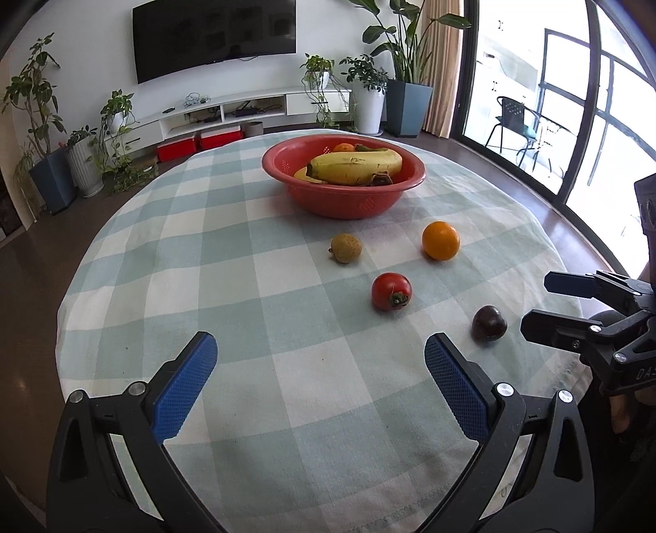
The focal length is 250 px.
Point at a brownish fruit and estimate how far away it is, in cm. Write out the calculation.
Position in the image: (345, 247)
Edges: (330, 244), (361, 253)
Size in pixels = √((361 − 330)² + (253 − 244)²) = 32 px
True size ≈ 2.8 cm
Distance from the camera = focal length × true size ÷ size in pixels = 250 × 2.8 ÷ 32 = 21.9 cm
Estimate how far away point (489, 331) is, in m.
0.157
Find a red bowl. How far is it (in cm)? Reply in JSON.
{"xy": [345, 203], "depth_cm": 24.3}
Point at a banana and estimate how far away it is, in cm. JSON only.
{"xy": [355, 166], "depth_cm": 22.0}
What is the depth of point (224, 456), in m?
0.110
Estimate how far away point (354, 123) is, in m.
1.921
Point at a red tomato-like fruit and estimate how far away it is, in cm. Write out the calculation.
Position in the image: (390, 291)
Edges: (370, 293), (412, 289)
Size in pixels = √((412 − 370)² + (293 − 289)²) = 42 px
True size ≈ 3.2 cm
Distance from the camera = focal length × true size ÷ size in pixels = 250 × 3.2 ÷ 42 = 19.0 cm
